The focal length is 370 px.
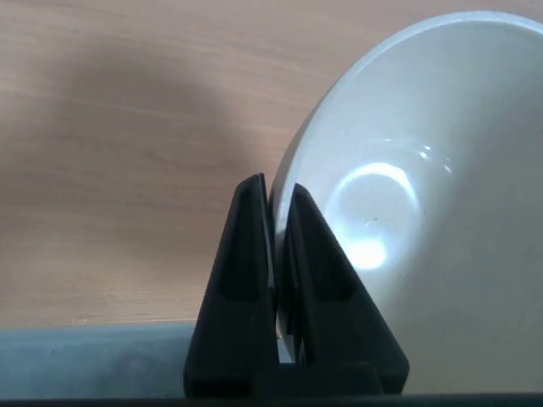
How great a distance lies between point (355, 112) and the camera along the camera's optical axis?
0.137 meters

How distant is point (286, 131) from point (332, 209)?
4.97 inches

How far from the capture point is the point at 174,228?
0.210 metres

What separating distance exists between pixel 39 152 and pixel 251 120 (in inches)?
5.35

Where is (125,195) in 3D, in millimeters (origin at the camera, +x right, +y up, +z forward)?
(-82, 5, 201)

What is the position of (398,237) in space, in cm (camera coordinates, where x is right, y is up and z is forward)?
(5.7, -1.6, 17.2)

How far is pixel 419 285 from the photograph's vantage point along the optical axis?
169 mm

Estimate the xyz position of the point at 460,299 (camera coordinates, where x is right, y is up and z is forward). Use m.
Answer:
(0.081, -0.041, 0.164)

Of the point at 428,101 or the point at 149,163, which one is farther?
the point at 149,163

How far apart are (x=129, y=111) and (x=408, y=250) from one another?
0.176 m

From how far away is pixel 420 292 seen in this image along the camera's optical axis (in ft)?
0.552

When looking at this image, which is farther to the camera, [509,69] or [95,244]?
[95,244]

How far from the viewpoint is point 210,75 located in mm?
259

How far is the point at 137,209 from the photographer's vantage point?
0.663 feet

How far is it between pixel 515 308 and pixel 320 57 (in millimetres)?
242

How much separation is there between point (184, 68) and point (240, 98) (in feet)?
0.143

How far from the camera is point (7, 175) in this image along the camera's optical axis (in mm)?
177

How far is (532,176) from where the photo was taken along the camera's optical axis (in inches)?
6.23

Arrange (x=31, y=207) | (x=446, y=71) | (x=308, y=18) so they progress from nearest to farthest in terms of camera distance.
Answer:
(x=446, y=71) < (x=31, y=207) < (x=308, y=18)

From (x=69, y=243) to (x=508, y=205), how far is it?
8.19 inches

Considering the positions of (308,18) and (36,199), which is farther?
(308,18)

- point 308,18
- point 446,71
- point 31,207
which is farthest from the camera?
point 308,18

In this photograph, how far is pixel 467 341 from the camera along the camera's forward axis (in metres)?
0.154
